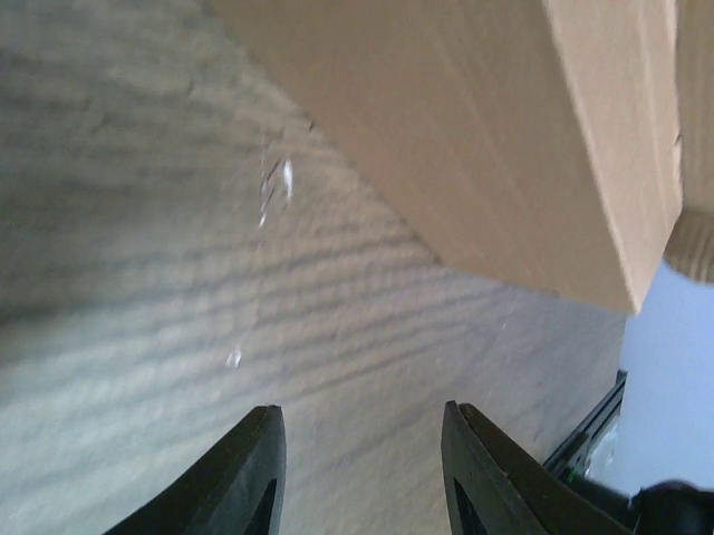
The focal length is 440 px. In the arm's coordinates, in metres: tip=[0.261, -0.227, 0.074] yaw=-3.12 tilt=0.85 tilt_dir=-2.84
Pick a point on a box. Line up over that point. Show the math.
Box: pixel (511, 125)
Where the gripper would land: (208, 350)
Error right in the picture ≈ 0.043 m
Error up in the picture ≈ 0.066 m
Picture right, in the arm's axes = (cos(yaw), sin(yaw)) = (cos(-3.12), sin(-3.12)) = (-1.000, -0.022)
Picture up, in the arm's axes = (-sin(yaw), cos(yaw)) = (0.022, -1.000)
Move = error right * picture right + error up * picture up = 0.043 * (-1.000, -0.022) + 0.066 * (0.022, -1.000) = (-0.042, -0.067) m
New position = tip + move = (0.261, -0.227) + (-0.042, -0.067) = (0.219, -0.294) m
Length of the move = sqrt((-0.042)^2 + (-0.067)^2) = 0.079 m
Lined up already (within 0.02 m)? 0.079 >= 0.02, so no
